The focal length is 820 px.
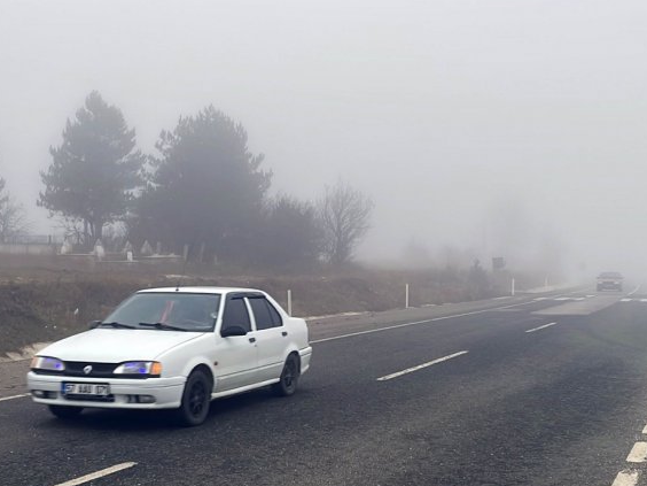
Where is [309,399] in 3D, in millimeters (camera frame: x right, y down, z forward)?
(-201, 2170, 11489)

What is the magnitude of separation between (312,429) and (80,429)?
8.36ft

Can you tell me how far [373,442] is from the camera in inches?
338

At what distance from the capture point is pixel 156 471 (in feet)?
23.0

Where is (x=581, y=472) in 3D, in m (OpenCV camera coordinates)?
(2.29, 2.05, 7.48)

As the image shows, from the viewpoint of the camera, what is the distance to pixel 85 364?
864 centimetres

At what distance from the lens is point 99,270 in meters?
38.4

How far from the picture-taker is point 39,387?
8.73 metres

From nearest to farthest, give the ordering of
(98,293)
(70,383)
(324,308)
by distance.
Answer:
(70,383)
(98,293)
(324,308)

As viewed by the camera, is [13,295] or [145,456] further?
[13,295]

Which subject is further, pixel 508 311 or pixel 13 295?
pixel 508 311

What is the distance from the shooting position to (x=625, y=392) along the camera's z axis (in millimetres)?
12681

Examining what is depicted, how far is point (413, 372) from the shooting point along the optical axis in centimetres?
1466

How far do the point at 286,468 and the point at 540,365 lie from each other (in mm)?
9851

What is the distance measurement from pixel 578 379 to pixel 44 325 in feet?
42.4

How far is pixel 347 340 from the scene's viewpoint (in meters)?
21.2

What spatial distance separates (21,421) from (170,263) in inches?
1593

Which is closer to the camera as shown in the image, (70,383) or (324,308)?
(70,383)

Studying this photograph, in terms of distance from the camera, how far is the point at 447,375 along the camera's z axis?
14.4m

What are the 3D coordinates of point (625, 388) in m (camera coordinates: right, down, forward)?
(4.69, 2.26, 13.05)

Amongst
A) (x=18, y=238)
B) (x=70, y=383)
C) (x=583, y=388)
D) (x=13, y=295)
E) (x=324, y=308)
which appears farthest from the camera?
(x=18, y=238)

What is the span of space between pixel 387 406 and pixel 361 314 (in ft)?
80.5

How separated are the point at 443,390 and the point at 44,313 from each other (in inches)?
490
